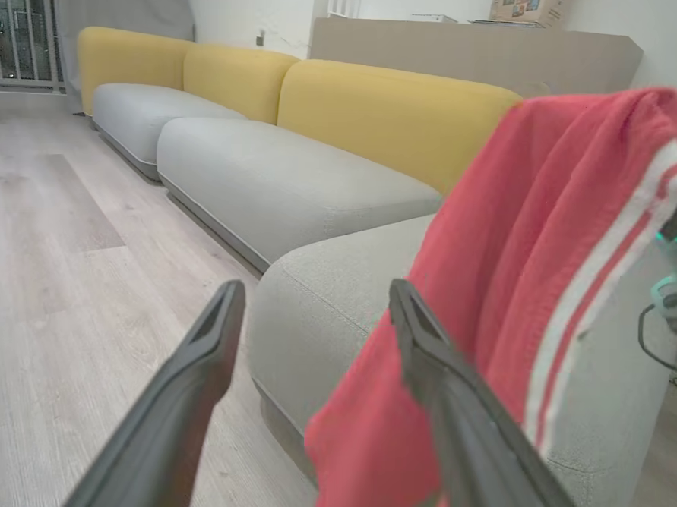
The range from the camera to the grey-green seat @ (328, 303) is 0.55 m.
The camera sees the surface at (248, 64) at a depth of 2.04 m.
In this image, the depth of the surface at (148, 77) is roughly 2.52 m.
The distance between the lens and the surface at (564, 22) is 1.44 m.
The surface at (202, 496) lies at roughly 0.57 m from the camera.
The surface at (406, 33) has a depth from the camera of 1.68 m.
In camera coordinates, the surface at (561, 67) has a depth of 1.24 m.
